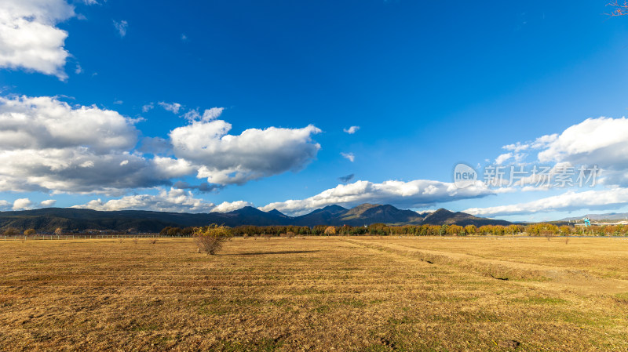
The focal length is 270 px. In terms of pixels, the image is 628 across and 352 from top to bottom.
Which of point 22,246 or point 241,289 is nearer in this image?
point 241,289

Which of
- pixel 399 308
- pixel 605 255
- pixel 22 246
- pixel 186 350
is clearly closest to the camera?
pixel 186 350

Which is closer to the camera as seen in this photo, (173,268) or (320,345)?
(320,345)

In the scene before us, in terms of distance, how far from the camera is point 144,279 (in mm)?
19406

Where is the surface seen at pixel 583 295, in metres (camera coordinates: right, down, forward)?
(15.44, 6.88, 15.73)

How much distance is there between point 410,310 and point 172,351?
9.67 metres

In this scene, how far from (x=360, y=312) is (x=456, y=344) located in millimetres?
4177

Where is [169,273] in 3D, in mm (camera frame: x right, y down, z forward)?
(-11424, 7782, 21797)

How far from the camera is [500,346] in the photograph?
352 inches

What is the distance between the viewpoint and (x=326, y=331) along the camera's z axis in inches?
392

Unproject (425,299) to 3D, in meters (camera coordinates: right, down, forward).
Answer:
(5.89, 6.53, 14.48)

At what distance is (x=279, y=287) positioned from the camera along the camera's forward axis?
17328 millimetres

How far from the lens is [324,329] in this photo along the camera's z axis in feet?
33.2

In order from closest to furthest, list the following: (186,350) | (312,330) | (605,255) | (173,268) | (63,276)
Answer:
(186,350), (312,330), (63,276), (173,268), (605,255)

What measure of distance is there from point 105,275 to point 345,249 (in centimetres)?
3827

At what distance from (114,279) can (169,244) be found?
59.6 metres

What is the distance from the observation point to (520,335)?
32.5 feet

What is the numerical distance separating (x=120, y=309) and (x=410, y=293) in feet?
48.2

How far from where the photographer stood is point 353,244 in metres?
70.1

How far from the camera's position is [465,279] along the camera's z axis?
819 inches

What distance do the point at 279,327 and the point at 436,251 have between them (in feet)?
140

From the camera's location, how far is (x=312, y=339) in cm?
926

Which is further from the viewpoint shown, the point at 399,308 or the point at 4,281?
the point at 4,281
